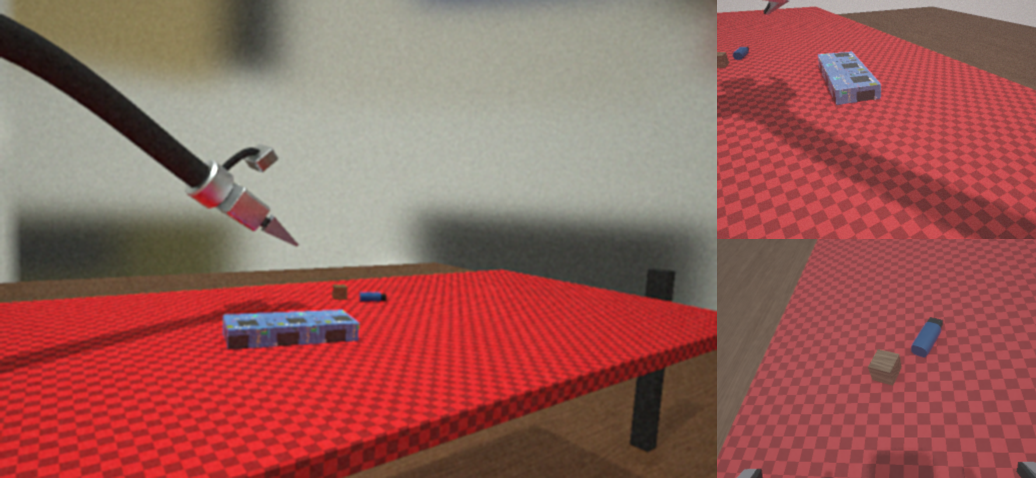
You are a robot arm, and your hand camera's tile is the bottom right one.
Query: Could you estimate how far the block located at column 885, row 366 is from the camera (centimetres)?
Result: 29.1 cm
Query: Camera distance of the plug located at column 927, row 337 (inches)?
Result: 12.5 in
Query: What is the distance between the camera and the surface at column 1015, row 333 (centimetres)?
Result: 32.3 cm
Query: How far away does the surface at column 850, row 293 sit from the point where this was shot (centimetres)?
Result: 43.6 cm
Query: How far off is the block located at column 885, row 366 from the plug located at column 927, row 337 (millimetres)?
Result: 66 mm
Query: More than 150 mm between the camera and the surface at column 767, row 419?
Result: yes
